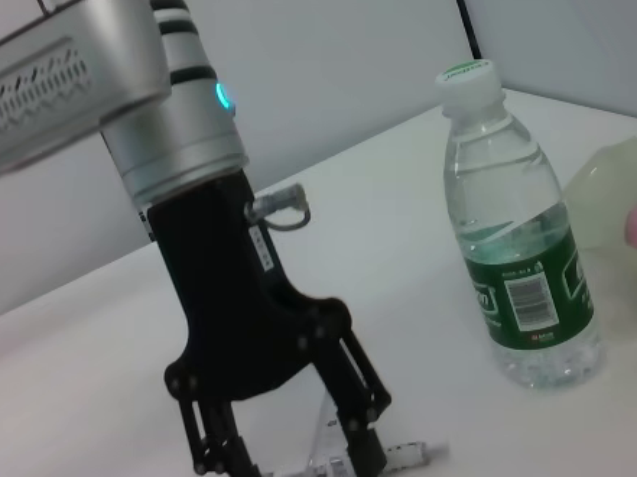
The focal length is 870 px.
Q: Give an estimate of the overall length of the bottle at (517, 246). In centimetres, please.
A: It comes to about 18.2 centimetres.
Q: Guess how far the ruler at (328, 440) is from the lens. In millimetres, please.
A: Roughly 496 millimetres from the viewpoint.
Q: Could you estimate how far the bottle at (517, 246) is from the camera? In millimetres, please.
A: It's about 443 millimetres away.
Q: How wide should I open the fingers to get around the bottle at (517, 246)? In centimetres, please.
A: Around 5.8 centimetres, I'd say.
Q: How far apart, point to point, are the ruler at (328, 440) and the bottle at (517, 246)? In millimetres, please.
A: They're about 161 millimetres apart.
